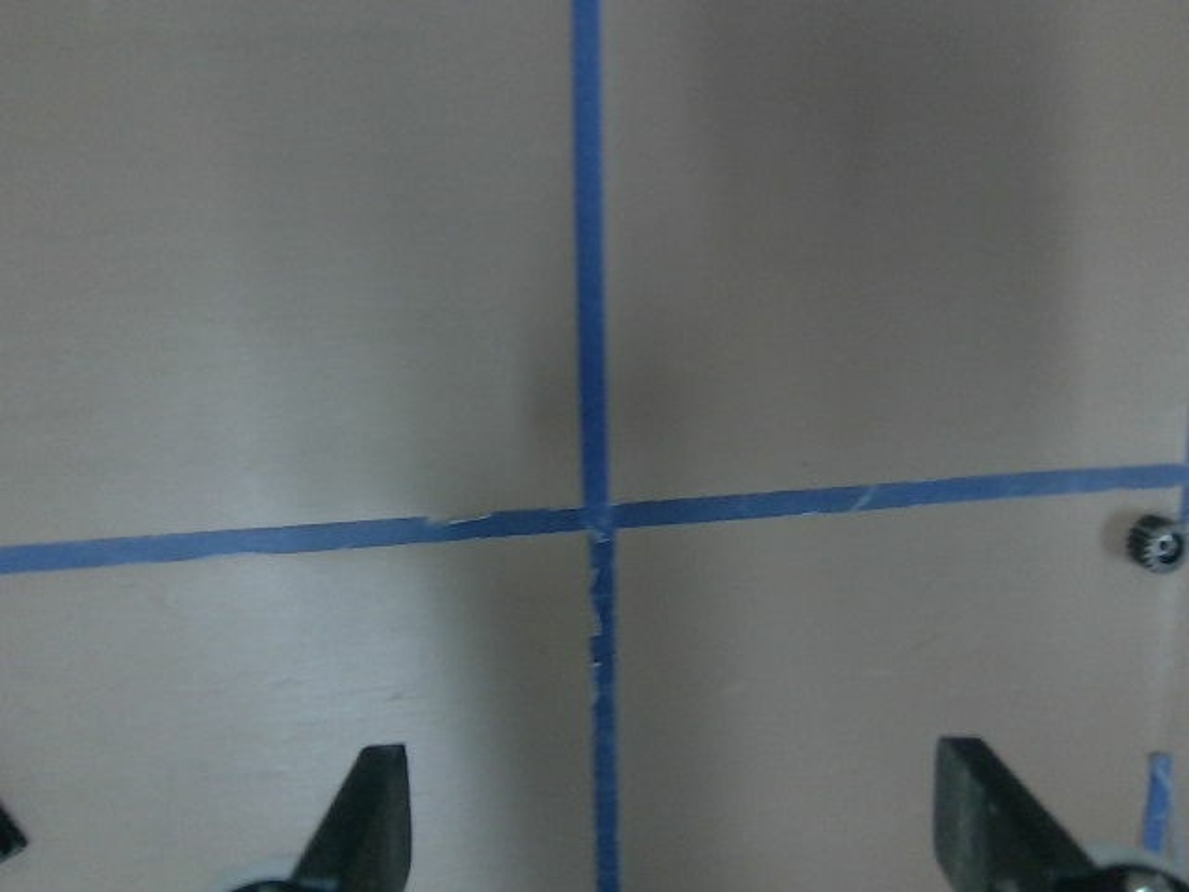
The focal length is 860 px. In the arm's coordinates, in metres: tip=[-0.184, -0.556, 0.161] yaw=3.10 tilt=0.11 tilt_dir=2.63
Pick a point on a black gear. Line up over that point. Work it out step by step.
Black gear: pixel (1158, 537)
Where the gripper would land: (590, 535)
Error right in the image ≈ 0.230 m
Error up in the image ≈ -0.007 m
Image right, in the arm's axes = (cos(yaw), sin(yaw)) = (cos(3.10), sin(3.10)) = (-0.999, 0.042)
Image up, in the arm's axes = (-sin(yaw), cos(yaw)) = (-0.042, -0.999)
Move = error right × image right + error up × image up = 0.230 × (-0.999, 0.042) + (-0.007) × (-0.042, -0.999) = (-0.229, 0.017) m
Target = tip + move = (-0.184, -0.556) + (-0.229, 0.017) = (-0.413, -0.539) m
Length of the move = √((-0.229)² + 0.017²) = 0.230 m
Lined up before moving (within 0.02 m)? 0.230 ≥ 0.02, so no
